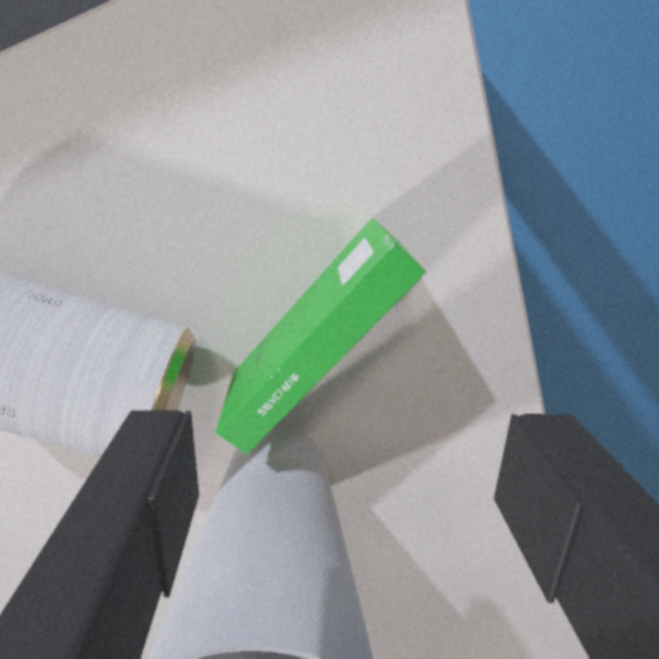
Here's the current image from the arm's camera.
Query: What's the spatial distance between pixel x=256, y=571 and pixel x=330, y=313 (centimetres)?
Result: 9.4 centimeters
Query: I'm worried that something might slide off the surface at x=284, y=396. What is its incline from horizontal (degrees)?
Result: 0 deg
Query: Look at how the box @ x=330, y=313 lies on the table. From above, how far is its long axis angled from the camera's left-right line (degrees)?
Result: 48 deg
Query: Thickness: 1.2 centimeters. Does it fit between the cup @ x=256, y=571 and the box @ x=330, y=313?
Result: yep
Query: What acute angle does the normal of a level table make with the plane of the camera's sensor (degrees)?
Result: 67 deg
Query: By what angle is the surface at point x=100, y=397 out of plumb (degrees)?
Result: 69 deg
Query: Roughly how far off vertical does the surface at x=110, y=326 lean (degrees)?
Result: 16 deg
